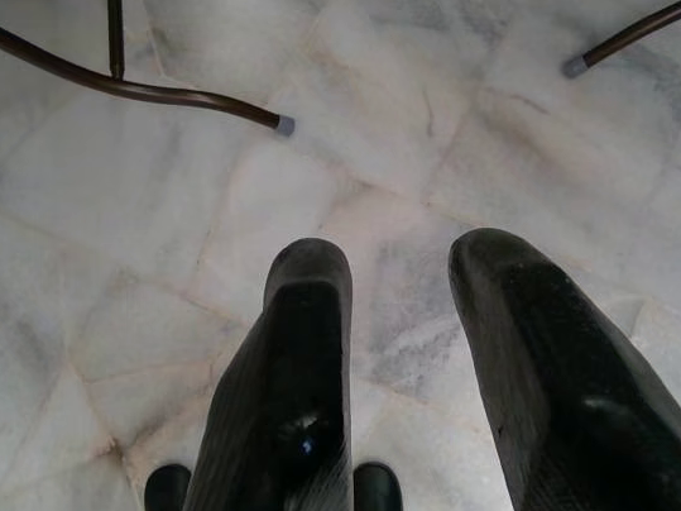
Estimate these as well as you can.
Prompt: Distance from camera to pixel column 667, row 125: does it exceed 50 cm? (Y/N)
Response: Y

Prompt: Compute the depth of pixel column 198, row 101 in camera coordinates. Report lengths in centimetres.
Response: about 65.1 cm

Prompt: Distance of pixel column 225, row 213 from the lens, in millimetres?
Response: about 717 mm

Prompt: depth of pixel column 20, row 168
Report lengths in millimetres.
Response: about 786 mm

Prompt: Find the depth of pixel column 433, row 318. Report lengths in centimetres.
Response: about 65.8 cm

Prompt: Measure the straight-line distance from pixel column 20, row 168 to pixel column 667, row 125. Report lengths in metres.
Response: about 0.962 m

